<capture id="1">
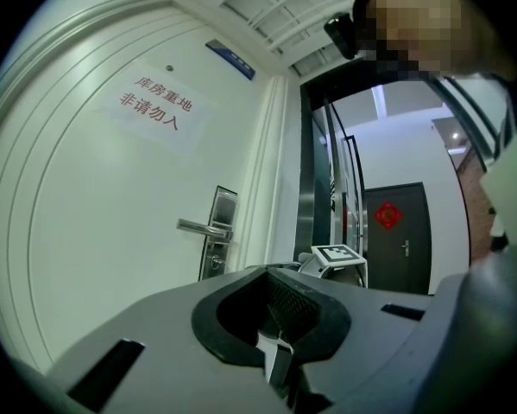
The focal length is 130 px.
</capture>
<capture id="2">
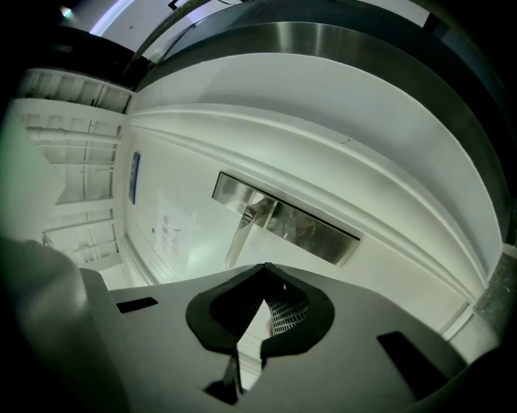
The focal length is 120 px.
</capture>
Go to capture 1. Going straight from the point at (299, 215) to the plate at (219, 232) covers 42 centimetres.
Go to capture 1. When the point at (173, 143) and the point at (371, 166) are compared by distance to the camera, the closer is the point at (173, 143).
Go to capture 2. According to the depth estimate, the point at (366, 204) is 16 centimetres from the camera.
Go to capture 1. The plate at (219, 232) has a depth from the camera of 30 centimetres.
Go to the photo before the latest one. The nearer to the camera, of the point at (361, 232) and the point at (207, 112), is the point at (207, 112).
